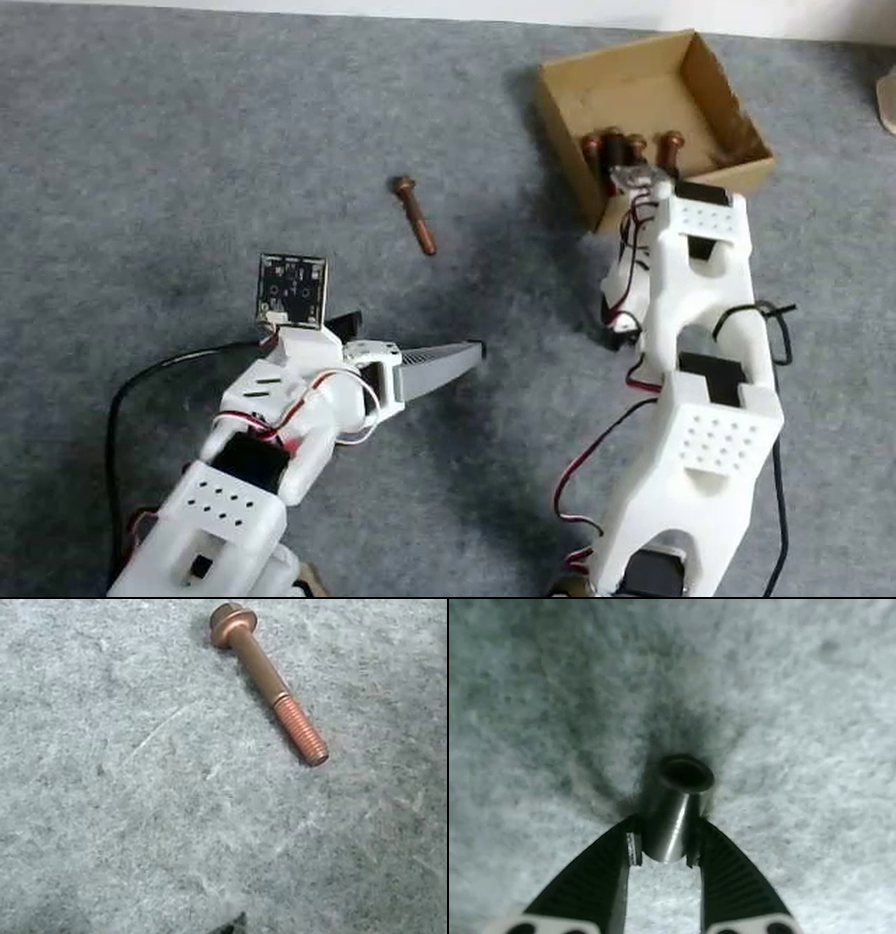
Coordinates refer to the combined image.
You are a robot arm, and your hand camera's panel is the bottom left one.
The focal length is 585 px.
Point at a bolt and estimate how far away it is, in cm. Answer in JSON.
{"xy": [268, 685], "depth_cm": 23.2}
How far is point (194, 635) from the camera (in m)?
0.249
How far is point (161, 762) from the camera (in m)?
0.212
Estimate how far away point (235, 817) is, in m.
0.208
